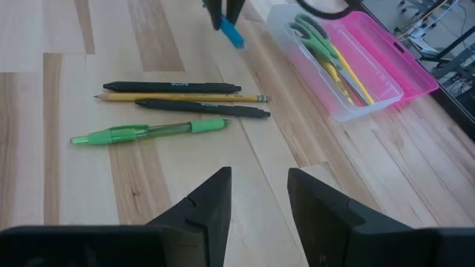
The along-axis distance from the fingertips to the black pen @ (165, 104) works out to 14.0 cm.
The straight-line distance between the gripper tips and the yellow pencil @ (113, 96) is 18.2 cm.
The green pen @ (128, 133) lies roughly 14.6 cm from the fingertips.
